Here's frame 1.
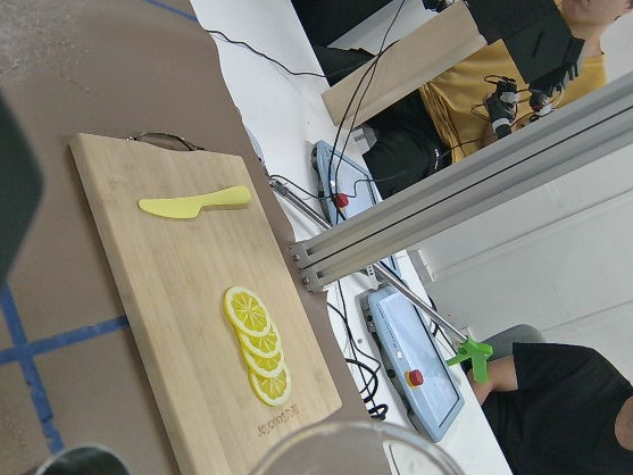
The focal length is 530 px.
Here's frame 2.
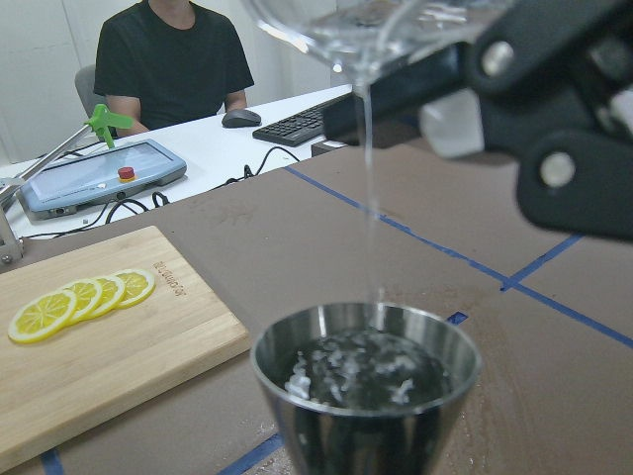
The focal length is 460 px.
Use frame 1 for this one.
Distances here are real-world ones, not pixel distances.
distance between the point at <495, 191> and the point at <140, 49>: 44 centimetres
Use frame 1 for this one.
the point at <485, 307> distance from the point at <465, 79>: 126 centimetres
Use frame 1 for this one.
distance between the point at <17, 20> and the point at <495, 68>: 140 centimetres
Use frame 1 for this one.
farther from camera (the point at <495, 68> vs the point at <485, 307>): the point at <485, 307>
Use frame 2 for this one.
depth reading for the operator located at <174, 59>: 146 centimetres
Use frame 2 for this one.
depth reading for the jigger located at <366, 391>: 12 centimetres
